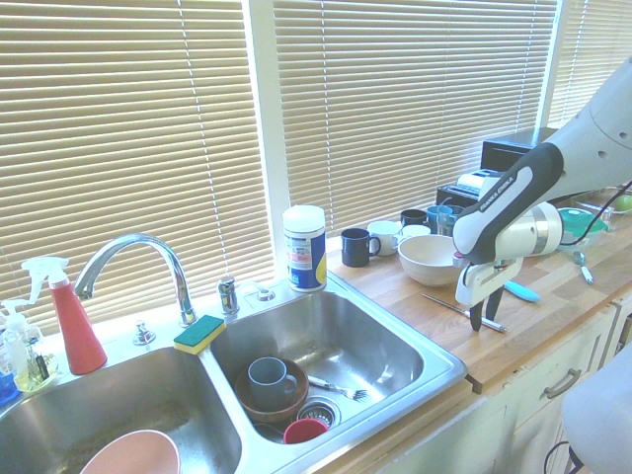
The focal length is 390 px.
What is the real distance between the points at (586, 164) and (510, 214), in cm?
11.6
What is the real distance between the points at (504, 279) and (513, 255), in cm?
20.6
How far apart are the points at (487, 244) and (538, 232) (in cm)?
9.3
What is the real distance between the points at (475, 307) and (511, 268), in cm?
12.0
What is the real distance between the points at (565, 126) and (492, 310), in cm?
49.7
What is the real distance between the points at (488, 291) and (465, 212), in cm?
23.1
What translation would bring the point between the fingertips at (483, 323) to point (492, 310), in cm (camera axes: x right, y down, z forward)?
2.4, -2.7, 0.8
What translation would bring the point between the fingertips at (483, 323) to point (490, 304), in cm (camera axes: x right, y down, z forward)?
1.9, -4.1, 0.7
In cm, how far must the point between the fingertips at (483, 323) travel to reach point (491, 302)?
5.0
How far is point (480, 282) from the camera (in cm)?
77.0
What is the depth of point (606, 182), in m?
0.483
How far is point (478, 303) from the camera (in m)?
0.802
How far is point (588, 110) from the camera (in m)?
0.467
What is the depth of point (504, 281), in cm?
83.3
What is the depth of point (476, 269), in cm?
76.2
